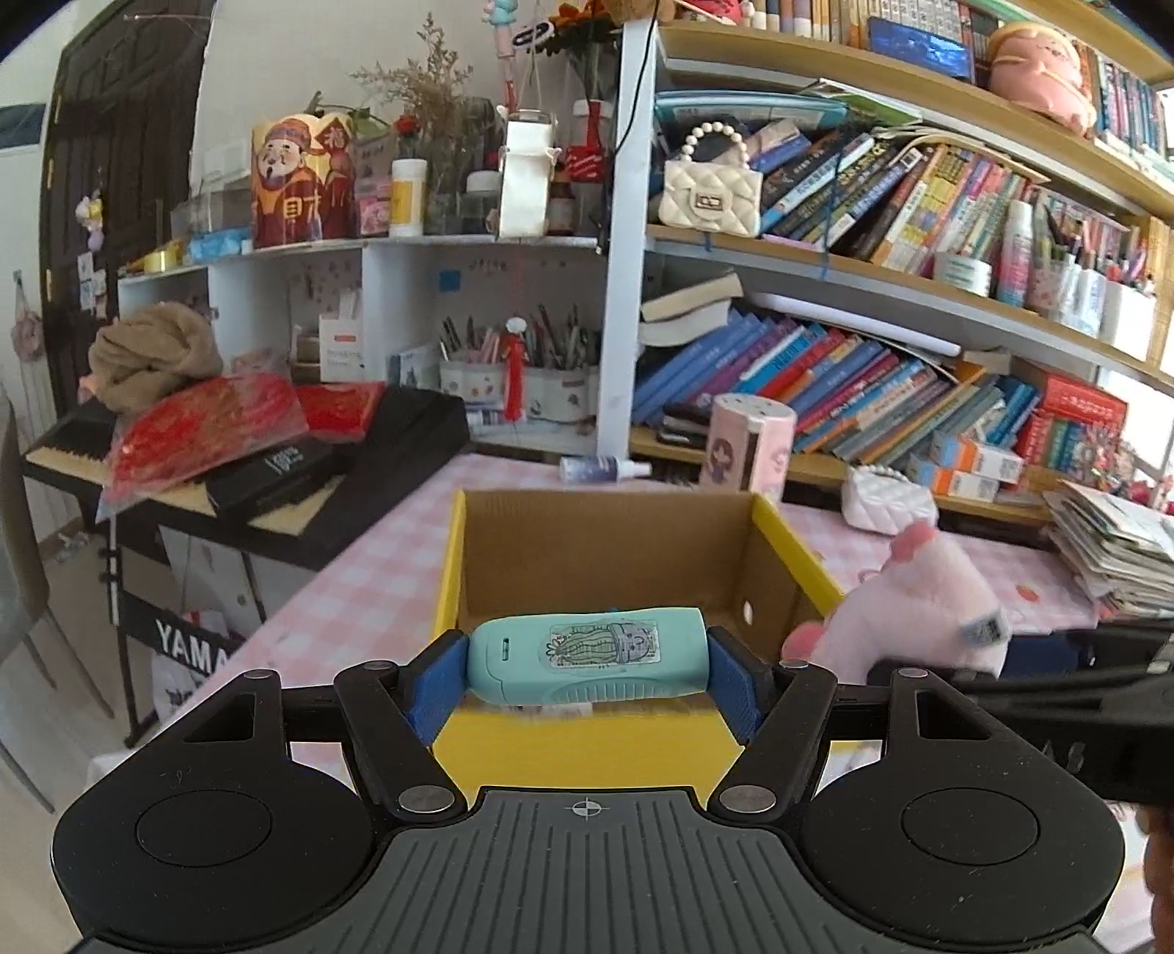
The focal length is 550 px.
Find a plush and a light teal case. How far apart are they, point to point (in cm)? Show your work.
Plush: pixel (931, 610), depth ~ 16.0 cm
Light teal case: pixel (642, 654), depth ~ 12.5 cm
Difference in the image plane ~ 10.5 cm
Depth difference = 16.0 - 12.5 = 3.5 cm
Straight-line distance = sqrt(difference in the image plane**2 + depth difference**2) = sqrt(10.5**2 + 3.5**2) = 11.1 cm
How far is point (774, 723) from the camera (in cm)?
7.7
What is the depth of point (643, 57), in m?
0.489
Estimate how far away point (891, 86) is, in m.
0.473
